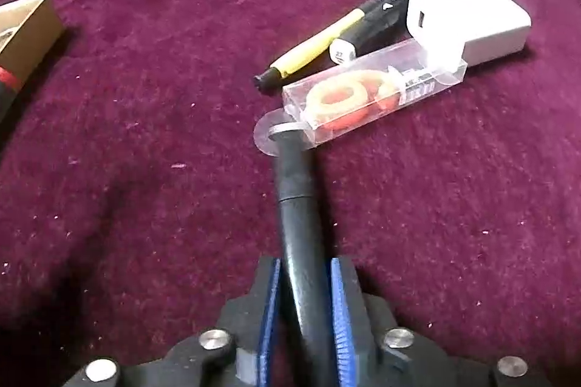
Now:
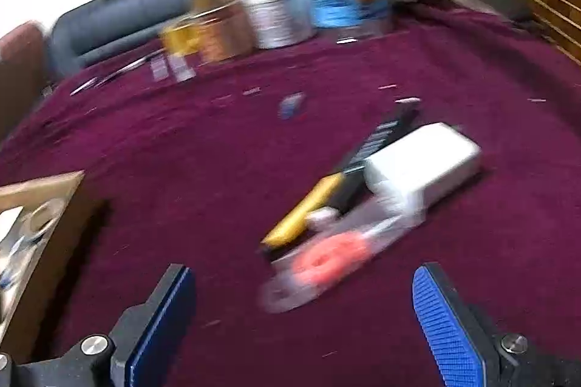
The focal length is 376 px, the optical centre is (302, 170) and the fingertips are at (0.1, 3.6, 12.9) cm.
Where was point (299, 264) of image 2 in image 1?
[305, 99]
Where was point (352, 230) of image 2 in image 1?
[378, 70]
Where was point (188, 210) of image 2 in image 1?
[162, 38]
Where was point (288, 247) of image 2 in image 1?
[287, 80]
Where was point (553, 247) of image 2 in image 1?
out of view
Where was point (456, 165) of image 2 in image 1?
[506, 30]
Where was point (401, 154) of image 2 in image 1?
[446, 2]
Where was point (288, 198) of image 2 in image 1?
[287, 33]
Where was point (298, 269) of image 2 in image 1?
[303, 104]
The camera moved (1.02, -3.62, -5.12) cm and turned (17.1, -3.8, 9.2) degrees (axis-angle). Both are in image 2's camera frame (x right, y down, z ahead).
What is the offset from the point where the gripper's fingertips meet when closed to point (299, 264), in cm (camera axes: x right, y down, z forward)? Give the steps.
In image 1: (305, 99)
Lens distortion: small
Corrected for the turn = (305, 99) rotated by (-17.1, 3.8, -9.2) degrees = (328, 210)
Shift in y = 210 - 264 = -54 px
Pixels from centre = 210 - 170 = 40 px
Depth = (focal length * move down - pixels from centre * move ahead) / shift = (376 * (-3.62) - 40 * (-5.12)) / (-54) = (-1361.12 - (-204.8)) / (-54) = -1156.32 / (-54) = 21.4 cm
Right of the camera = (x - centre x) * depth / focal length = (299 - 302) * 21.4 / 376 = -0.2 cm
Down from the camera = (y - centre y) * depth / focal length = (264 - 170) * 21.4 / 376 = 5.3 cm
From the fingertips = (right, down, depth) - fingertips = (-0.2, 5.3, 21.4) - (0.1, 3.6, 12.9) = (-0.3, 1.7, 8.5) cm
Between the fingers? no
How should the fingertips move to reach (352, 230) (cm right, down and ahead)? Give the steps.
In image 1: (378, 70)
Lens distortion: small
Corrected for the turn = (378, 70) rotated by (-17.1, 3.8, -9.2) degrees = (393, 171)
Shift in y = 171 - 230 = -59 px
Pixels from centre = 171 - 170 = 1 px
Depth = (focal length * move down - pixels from centre * move ahead) / shift = (376 * (-3.62) - 1 * (-5.12)) / (-59) = (-1361.12 - (-5.12)) / (-59) = -1356 / (-59) = 23.0 cm
Right of the camera = (x - centre x) * depth / focal length = (352 - 302) * 23.0 / 376 = 3.1 cm
Down from the camera = (y - centre y) * depth / focal length = (230 - 170) * 23.0 / 376 = 3.7 cm
From the fingertips = (right, down, depth) - fingertips = (3.1, 3.7, 23.0) - (0.1, 3.6, 12.9) = (3.0, 0.1, 10.1) cm
Between the fingers? no
